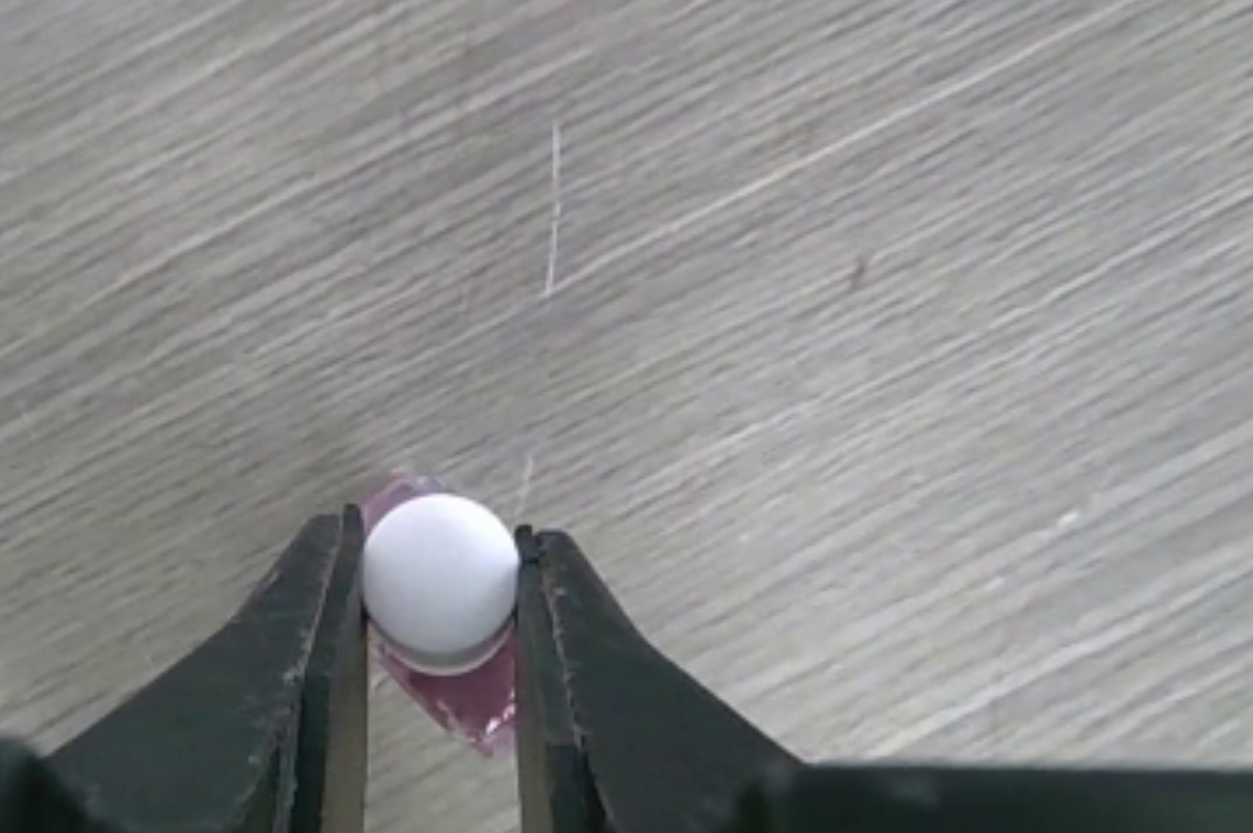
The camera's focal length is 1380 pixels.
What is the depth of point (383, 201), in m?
0.220
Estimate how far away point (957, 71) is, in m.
0.226
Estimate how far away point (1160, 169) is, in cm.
22.7
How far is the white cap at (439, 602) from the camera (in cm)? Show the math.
Actual span ~ 1.7 cm
Edges: (439, 495), (439, 673)
Span in the image = 673 - 495 = 178 px
Depth = focal length * actual span / span in the image = 1380 * 1.7 / 178 = 13.2 cm
